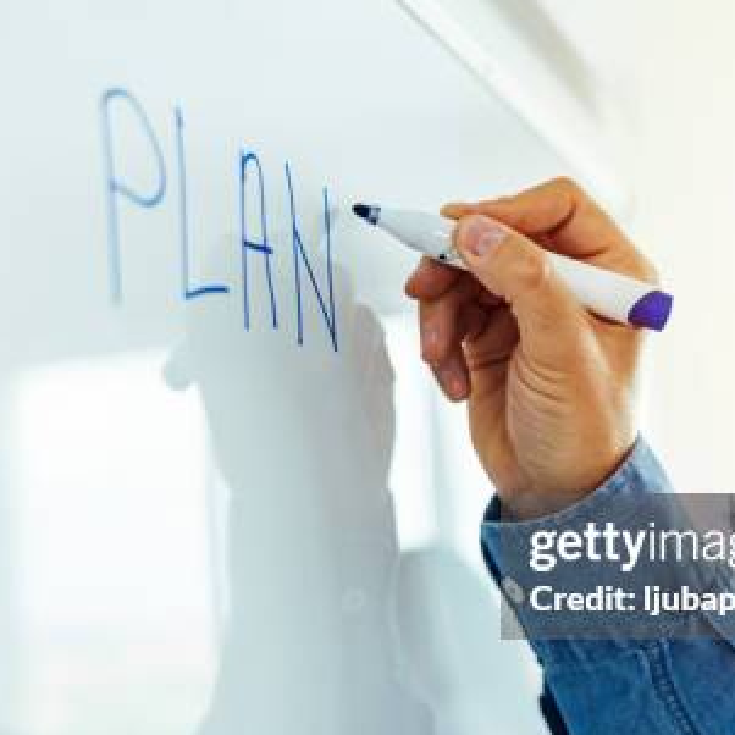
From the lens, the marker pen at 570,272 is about 657 millimetres away.
